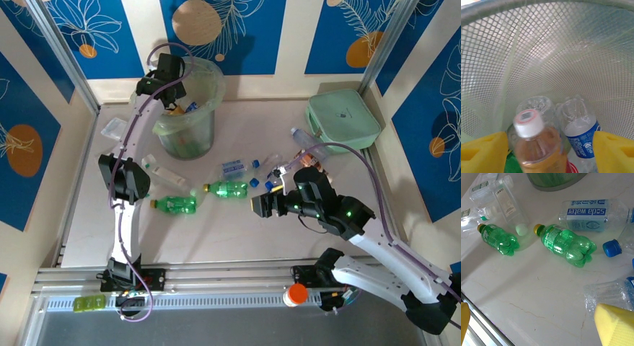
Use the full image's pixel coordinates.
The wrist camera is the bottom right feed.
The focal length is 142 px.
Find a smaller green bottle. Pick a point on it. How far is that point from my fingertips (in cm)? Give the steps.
Where the fingertips would meet: pixel (532, 310), depth ≈ 9.4 cm
Smaller green bottle: pixel (500, 239), depth ≈ 36.7 cm
Forward = object depth - fingertip depth = 36.7 - 9.4 = 27.3 cm
Right of the fingertips ≈ -7.8 cm
Down from the fingertips ≈ -8.5 cm
Distance = √(forward² + right² + down²) = √(27.3² + (-7.8)² + (-8.5)²) = 29.6 cm
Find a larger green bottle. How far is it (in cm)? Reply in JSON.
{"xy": [567, 243], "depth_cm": 28.2}
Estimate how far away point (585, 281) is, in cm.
29.5
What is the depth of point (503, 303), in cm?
35.8
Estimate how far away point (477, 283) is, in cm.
41.8
